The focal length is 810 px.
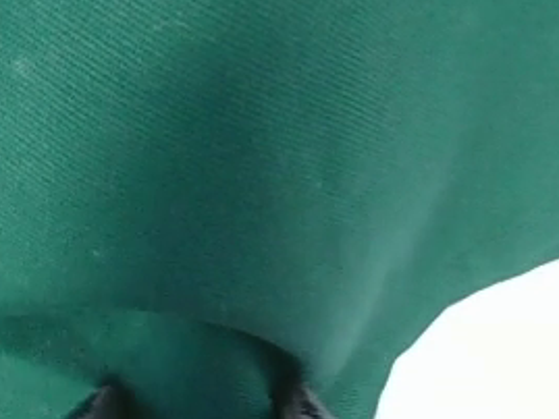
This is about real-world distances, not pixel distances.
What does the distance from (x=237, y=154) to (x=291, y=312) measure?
0.095 feet

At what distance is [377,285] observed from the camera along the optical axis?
6.01 inches

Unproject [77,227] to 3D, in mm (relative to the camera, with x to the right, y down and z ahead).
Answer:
(-31, 3, 124)

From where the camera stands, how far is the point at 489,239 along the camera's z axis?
16.9 centimetres

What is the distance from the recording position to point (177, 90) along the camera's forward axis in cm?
11.8

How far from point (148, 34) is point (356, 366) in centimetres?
8.9

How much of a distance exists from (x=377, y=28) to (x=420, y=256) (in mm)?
54

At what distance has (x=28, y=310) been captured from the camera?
0.437 feet

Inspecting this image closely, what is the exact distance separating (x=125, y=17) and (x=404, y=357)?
11.3cm

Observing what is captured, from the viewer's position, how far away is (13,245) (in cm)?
12.5

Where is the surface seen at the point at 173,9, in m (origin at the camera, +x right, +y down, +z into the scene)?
(-0.015, -0.028, 0.114)

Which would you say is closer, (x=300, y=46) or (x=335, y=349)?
(x=300, y=46)

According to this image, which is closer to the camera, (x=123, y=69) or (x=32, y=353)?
(x=123, y=69)

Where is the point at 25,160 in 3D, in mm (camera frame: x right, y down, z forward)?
(-38, -7, 120)

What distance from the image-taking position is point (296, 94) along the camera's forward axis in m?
0.123

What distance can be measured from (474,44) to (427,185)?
0.084ft

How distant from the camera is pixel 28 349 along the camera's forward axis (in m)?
0.143

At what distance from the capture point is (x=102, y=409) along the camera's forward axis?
0.418ft

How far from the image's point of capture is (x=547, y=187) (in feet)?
0.540

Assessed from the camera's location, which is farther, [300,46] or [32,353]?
[32,353]
